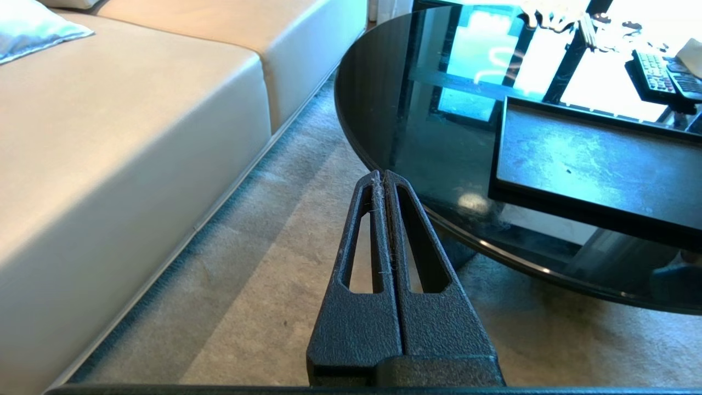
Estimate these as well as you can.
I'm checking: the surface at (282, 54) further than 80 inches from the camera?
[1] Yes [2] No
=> [2] No
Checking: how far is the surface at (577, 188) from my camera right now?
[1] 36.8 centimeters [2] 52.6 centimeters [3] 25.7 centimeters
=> [2] 52.6 centimeters
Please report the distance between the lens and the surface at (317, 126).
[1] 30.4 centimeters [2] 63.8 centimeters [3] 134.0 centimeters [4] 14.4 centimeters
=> [3] 134.0 centimeters
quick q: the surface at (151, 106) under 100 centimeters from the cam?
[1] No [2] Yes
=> [2] Yes
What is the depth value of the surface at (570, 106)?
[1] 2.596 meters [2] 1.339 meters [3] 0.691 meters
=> [3] 0.691 meters
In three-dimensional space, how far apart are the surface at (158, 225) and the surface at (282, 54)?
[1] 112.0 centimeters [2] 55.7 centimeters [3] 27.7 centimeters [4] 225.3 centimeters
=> [2] 55.7 centimeters
